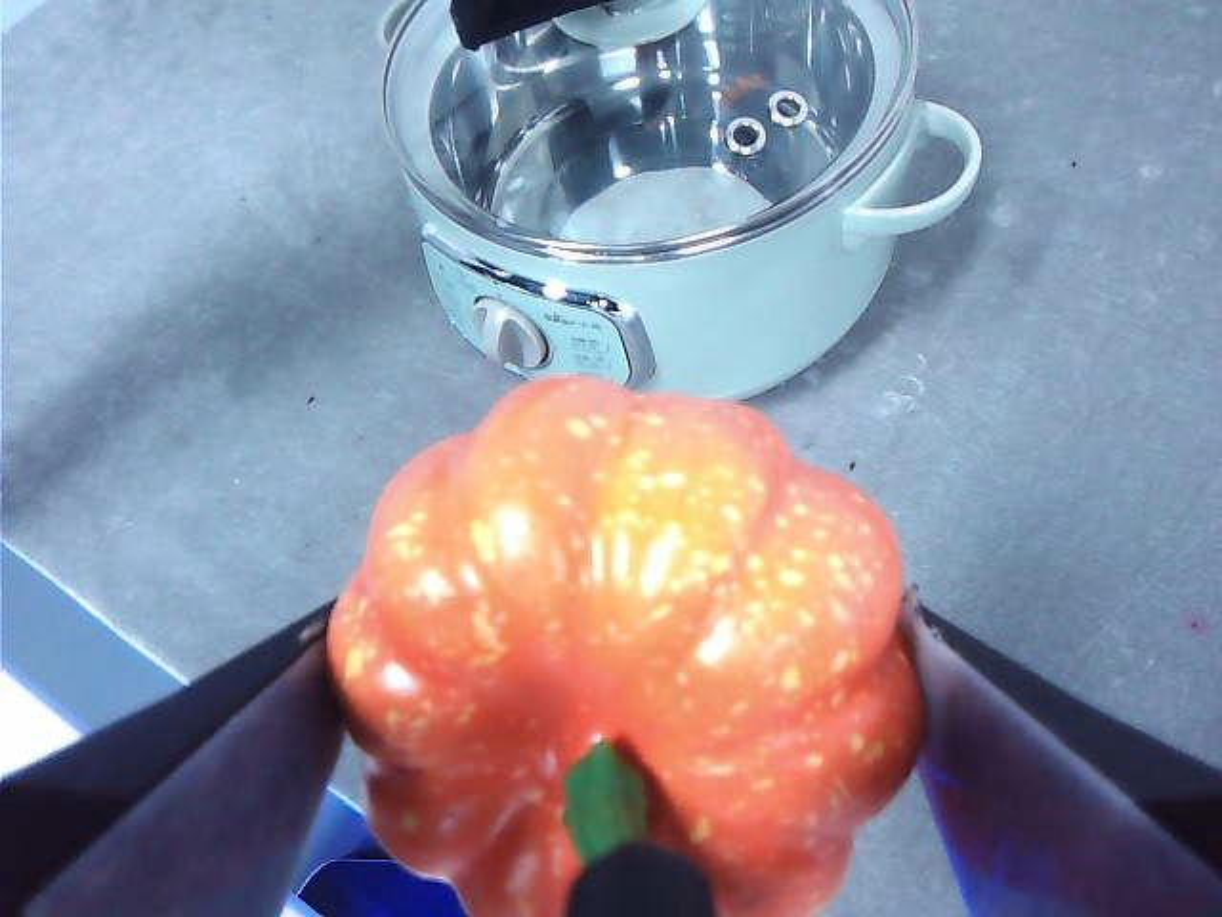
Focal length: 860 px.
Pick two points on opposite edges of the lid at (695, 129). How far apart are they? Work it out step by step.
Actual span ~ 22.1 cm
Edge pixels: (390, 129), (892, 129)
Apparent span = 892 - 390 = 502 px
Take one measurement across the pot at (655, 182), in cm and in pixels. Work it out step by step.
Actual span ~ 23.2 cm
Edge pixels: (413, 198), (963, 198)
Apparent span = 963 - 413 = 550 px
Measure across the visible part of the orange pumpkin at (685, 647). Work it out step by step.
Actual span ~ 6.8 cm
Edge pixels: (329, 647), (905, 647)
Apparent span = 905 - 329 = 576 px
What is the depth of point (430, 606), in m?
0.090
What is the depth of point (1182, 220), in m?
0.482
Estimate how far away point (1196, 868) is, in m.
0.053
